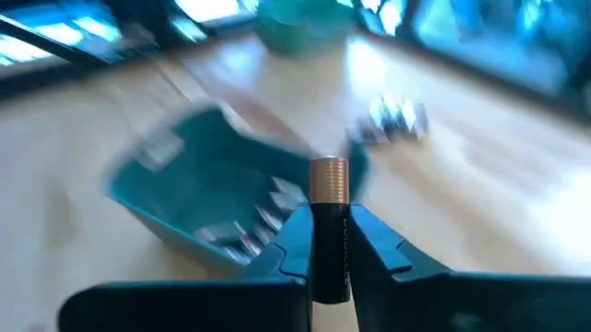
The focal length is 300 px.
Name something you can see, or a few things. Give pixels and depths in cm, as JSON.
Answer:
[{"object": "copper-topped battery", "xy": [328, 231], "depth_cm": 9.7}]

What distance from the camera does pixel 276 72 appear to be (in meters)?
0.534

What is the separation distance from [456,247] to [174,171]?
0.953ft

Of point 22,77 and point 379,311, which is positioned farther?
point 22,77

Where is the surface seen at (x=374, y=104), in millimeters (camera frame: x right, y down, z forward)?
(112, -93, 455)

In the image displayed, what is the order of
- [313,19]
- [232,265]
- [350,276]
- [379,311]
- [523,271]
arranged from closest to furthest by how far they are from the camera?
[379,311] → [350,276] → [232,265] → [523,271] → [313,19]

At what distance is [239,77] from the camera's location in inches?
20.75

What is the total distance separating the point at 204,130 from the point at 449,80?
0.405m

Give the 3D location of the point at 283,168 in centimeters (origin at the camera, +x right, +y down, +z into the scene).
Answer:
(-1.9, 0.3, 33.0)

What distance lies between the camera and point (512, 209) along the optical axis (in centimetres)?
31.1

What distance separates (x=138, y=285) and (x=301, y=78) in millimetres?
508

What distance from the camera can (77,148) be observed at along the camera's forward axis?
1.321ft

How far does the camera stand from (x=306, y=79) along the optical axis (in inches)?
20.17

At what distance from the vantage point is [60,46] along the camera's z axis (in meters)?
0.481

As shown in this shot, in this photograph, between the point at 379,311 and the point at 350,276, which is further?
the point at 350,276

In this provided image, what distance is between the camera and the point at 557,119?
1.361 feet

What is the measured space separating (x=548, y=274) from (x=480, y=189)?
10.1 centimetres

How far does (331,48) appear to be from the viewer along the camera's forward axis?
0.595 metres
